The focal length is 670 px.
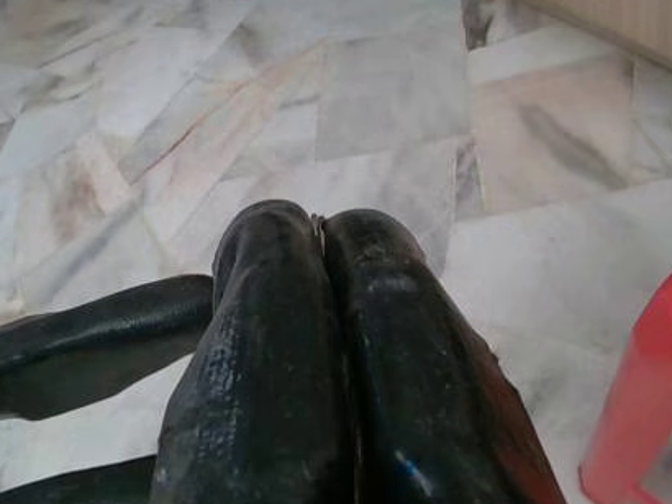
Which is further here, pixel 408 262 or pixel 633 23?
pixel 633 23

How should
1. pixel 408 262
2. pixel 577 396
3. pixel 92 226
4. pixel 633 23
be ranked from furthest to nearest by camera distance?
pixel 92 226
pixel 633 23
pixel 577 396
pixel 408 262

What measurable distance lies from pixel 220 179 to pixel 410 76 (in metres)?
0.462

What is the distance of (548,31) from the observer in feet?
4.308

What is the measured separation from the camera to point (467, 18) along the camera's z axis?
141.3cm

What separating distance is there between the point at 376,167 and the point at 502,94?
0.923 feet

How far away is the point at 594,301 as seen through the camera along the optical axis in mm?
990

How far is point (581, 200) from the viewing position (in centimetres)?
108.6

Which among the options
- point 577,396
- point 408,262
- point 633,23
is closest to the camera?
point 408,262

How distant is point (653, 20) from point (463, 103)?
361 mm

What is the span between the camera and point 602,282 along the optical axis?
1003 millimetres

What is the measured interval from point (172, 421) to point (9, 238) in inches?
66.12

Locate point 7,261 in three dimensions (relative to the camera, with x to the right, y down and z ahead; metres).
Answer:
(-0.772, 0.021, 1.506)

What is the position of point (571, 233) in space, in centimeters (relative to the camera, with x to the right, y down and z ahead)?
(37.0, -3.1, 106.3)

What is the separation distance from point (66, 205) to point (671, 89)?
1302mm

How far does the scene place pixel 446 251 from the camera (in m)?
1.119

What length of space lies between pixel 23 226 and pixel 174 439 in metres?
1.671

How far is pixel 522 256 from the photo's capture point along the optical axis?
106.7 cm

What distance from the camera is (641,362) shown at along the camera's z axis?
51.2 cm

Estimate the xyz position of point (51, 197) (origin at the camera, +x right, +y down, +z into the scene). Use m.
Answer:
(-0.704, -0.135, 1.582)

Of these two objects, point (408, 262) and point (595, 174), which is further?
point (595, 174)

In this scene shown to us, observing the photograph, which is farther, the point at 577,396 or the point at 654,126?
the point at 654,126

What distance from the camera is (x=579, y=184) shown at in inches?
43.47
